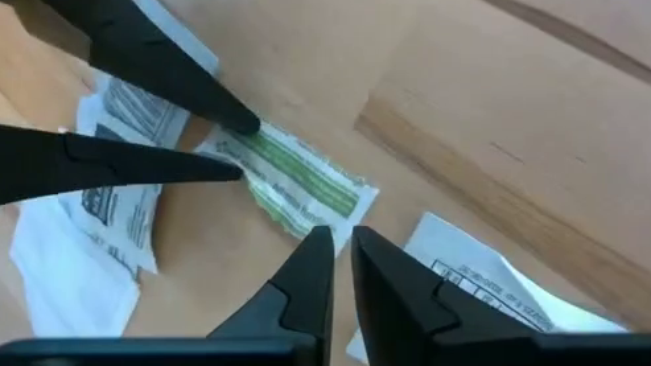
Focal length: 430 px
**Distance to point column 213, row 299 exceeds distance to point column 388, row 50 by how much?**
38 millimetres

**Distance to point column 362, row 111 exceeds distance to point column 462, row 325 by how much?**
57 millimetres

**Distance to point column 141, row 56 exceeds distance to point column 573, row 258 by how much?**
21 millimetres

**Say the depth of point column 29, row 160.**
112 millimetres

